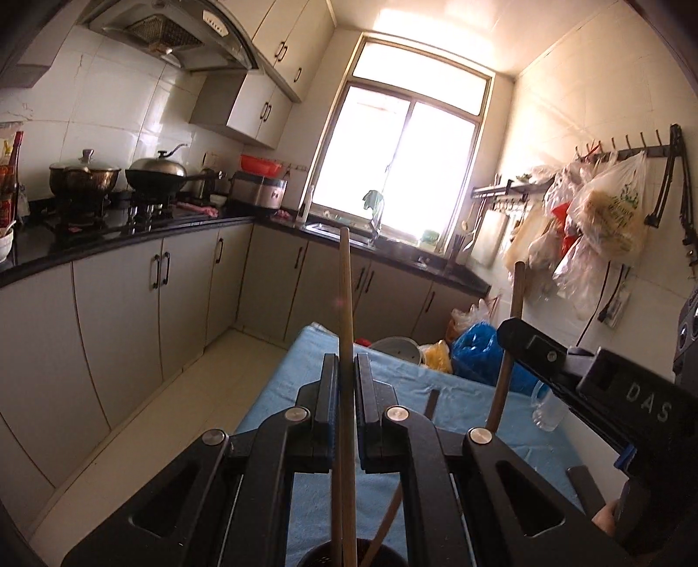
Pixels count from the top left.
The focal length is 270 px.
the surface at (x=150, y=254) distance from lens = 0.73 metres
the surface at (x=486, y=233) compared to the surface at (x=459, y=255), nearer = the surface at (x=486, y=233)
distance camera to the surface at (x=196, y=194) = 1.45 metres
